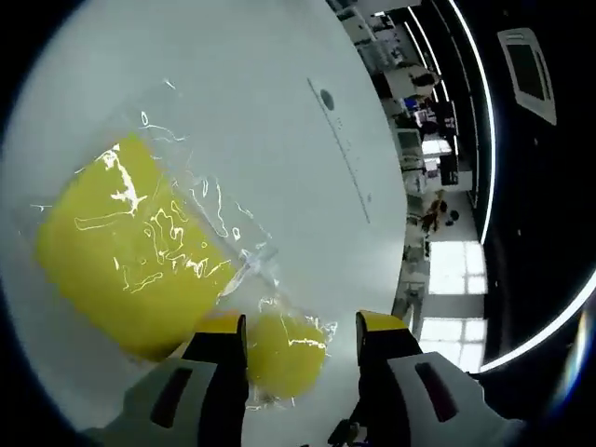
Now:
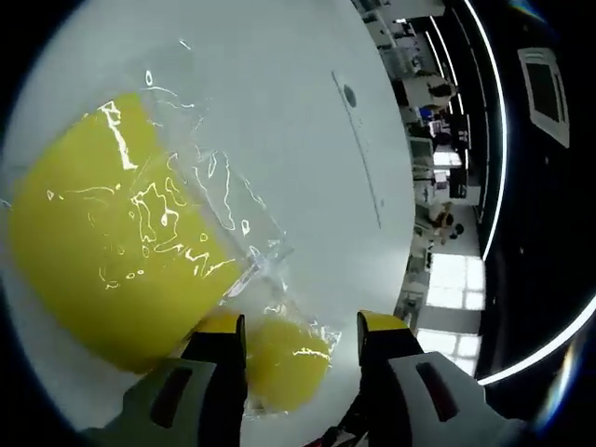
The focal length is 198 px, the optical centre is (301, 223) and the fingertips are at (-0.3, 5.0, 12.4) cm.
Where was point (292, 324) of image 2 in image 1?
[287, 315]
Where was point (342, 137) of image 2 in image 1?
[321, 139]
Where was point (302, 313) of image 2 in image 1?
[295, 305]
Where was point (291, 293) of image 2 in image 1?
[283, 288]
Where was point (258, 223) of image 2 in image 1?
[247, 230]
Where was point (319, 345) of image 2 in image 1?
[315, 335]
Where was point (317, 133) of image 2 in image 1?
[296, 139]
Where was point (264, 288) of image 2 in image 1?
[257, 283]
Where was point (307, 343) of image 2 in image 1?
[302, 332]
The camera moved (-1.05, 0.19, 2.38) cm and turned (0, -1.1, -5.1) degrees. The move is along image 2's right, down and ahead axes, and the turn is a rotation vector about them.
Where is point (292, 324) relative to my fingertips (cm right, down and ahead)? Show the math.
In image 1: (287, 315)
Lens distortion: too large to triangulate
Depth by eye ≈ 13.9 cm
Right of the camera ≈ -0.7 cm
Down from the camera ≈ 7.8 cm
From the fingertips = (right, down, depth) - fingertips = (-0.7, 7.8, 13.9) - (-0.3, 5.0, 12.4) = (-0.4, 2.8, 1.5) cm
Would closing now pinch that exact spot? no
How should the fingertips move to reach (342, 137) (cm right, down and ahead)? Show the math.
In image 1: (321, 139)
Lens distortion: too large to triangulate
Depth by eye ≈ 22.7 cm
Right of the camera ≈ 5.1 cm
Down from the camera ≈ -10.8 cm
From the fingertips = (right, down, depth) - fingertips = (5.1, -10.8, 22.7) - (-0.3, 5.0, 12.4) = (5.4, -15.8, 10.3) cm
Would closing now pinch that exact spot? no
